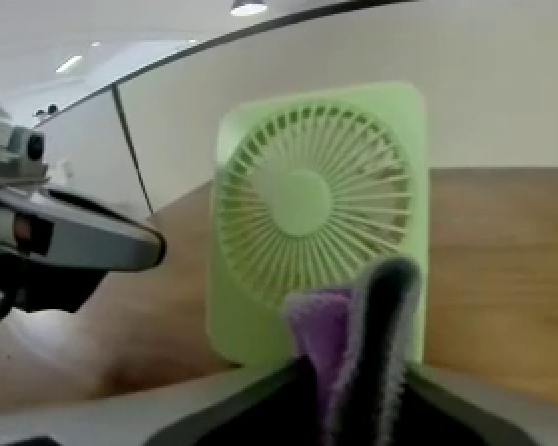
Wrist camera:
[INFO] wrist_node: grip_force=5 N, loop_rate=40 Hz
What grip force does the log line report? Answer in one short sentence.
The log line reports a grip force of 5 N.
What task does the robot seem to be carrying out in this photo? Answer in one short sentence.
The robot seems to be wiping a green fan with a cloth.
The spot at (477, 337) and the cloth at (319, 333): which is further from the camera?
The spot at (477, 337).
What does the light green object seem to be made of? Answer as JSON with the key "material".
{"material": "plastic"}
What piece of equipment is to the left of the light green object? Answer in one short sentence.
Part of another robot arm is to the left of the light green object.
